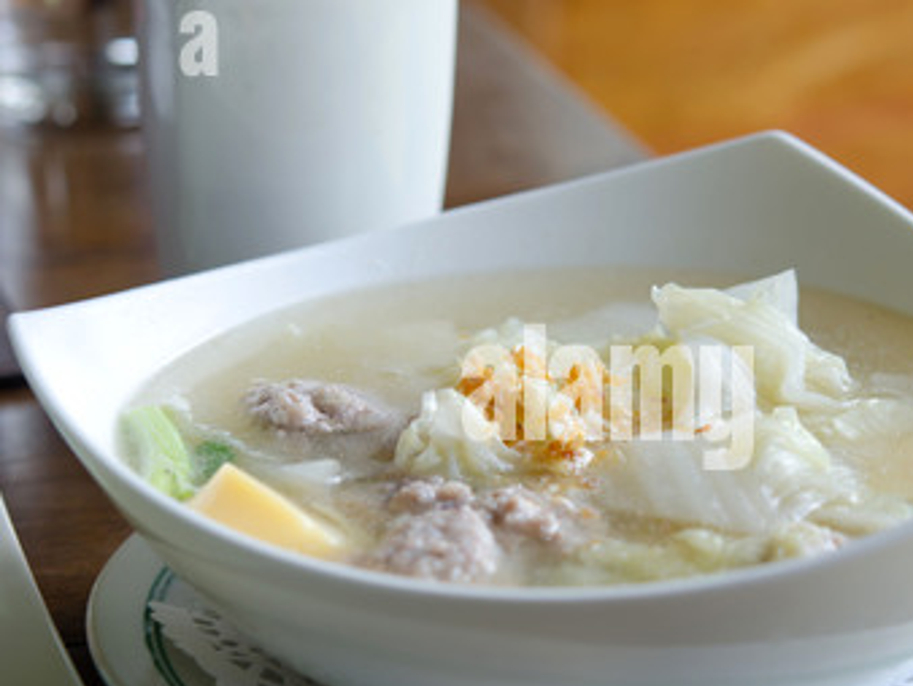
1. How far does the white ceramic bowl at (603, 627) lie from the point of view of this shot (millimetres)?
Depth: 413 millimetres.
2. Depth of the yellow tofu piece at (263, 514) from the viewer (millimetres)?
Depth: 460 millimetres.
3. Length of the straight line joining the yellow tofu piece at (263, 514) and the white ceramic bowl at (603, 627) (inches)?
Looks like 3.1 inches.
